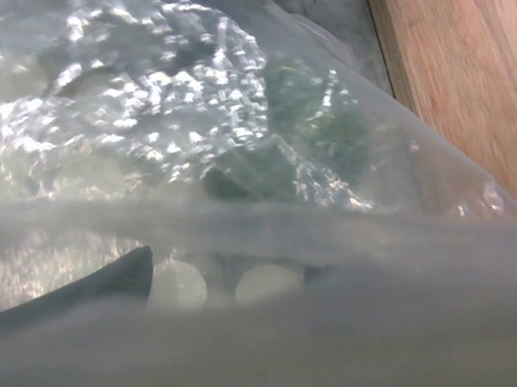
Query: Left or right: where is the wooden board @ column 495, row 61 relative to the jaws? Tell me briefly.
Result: The wooden board? right.
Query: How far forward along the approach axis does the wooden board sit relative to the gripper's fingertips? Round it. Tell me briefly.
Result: Roughly 6 in.
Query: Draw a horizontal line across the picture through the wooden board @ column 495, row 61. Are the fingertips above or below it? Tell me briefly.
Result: The fingertips appear below the wooden board @ column 495, row 61 in the picture.
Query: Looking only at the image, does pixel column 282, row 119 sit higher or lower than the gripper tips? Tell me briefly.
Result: Pixel column 282, row 119 is higher in the image.
